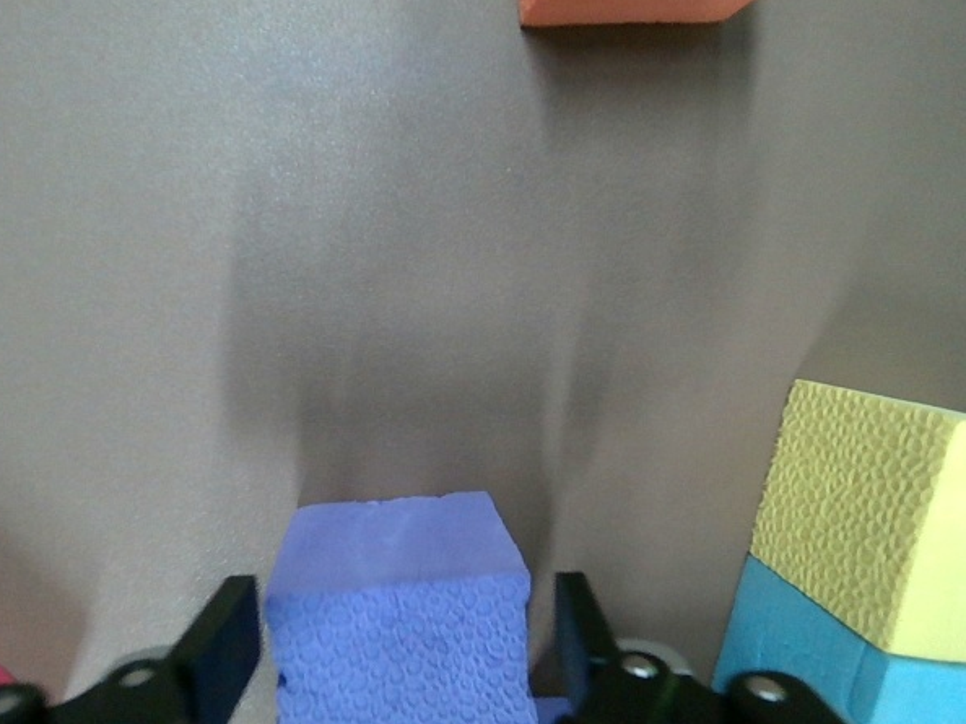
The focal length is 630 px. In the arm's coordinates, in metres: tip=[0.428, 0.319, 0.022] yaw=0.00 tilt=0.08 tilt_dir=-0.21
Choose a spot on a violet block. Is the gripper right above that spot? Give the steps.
Violet block: pixel (397, 640)
Spot straight below the gripper: (407, 592)
Error right in the picture ≈ -0.003 m
Error up in the picture ≈ 0.005 m (as if seen from straight overhead; perspective puts the point's pixel below the landing spot)
Picture right, in the arm's axes = (cos(yaw), sin(yaw)) = (cos(0.00), sin(0.00)) = (1.000, 0.000)
Picture up, in the arm's axes = (-sin(yaw), cos(yaw)) = (0.000, 1.000)
Move = error right * picture right + error up * picture up = -0.003 * (1.000, 0.000) + 0.005 * (0.000, 1.000) = (-0.003, 0.005) m
New position = tip + move = (0.428, 0.319) + (-0.003, 0.005) = (0.425, 0.324) m
Length of the move = sqrt((-0.003)^2 + 0.005^2) = 0.006 m
Lined up (within 0.02 m)? 0.006 < 0.02, so yes
